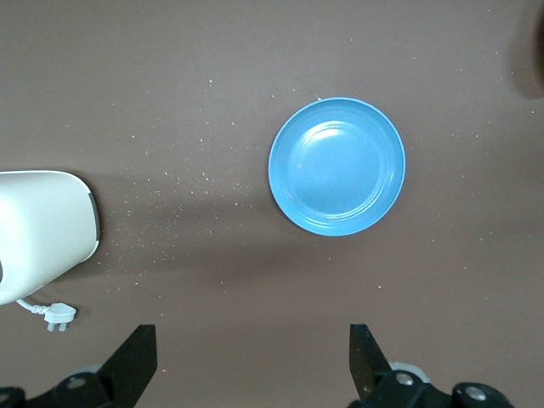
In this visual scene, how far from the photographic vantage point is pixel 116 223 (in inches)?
19.17

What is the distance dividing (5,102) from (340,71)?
46.3 centimetres

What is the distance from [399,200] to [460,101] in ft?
0.563

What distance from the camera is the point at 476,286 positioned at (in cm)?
55.5

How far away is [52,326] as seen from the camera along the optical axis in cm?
48.7

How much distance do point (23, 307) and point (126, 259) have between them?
0.575 ft

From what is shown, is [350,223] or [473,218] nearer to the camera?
[350,223]

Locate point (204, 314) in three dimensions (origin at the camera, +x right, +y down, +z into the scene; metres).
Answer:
(-0.113, 0.172, 0.526)

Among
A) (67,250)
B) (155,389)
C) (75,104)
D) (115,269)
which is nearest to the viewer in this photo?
(67,250)

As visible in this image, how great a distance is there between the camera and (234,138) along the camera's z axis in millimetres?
476

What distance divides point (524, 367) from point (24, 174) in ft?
2.823

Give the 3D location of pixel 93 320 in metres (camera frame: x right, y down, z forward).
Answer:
(-0.285, 0.177, 0.513)

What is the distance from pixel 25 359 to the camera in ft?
1.698

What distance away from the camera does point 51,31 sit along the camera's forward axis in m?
0.432

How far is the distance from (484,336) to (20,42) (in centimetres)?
84.4

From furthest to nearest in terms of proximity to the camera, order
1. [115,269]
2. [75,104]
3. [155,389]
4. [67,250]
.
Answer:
[155,389] > [115,269] > [75,104] > [67,250]

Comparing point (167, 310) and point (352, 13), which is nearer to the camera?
point (352, 13)

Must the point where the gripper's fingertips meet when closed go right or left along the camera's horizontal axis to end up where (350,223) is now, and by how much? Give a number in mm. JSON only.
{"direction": "right", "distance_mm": 124}

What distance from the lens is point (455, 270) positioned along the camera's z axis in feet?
1.791

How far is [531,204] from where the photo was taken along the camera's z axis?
534 millimetres

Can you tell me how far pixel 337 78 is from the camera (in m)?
0.472

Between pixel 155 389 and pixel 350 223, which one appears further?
pixel 155 389

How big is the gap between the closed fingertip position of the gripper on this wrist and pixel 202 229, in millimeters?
350

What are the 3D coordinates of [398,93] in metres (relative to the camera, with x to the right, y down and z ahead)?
(0.182, -0.168, 0.483)

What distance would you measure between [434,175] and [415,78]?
5.88 inches

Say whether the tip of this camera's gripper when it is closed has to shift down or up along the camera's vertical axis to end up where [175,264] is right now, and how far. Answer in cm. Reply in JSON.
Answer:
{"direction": "down", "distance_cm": 2.6}

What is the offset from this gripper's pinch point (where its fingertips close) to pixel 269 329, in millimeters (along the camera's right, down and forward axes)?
(2, 138, 376)
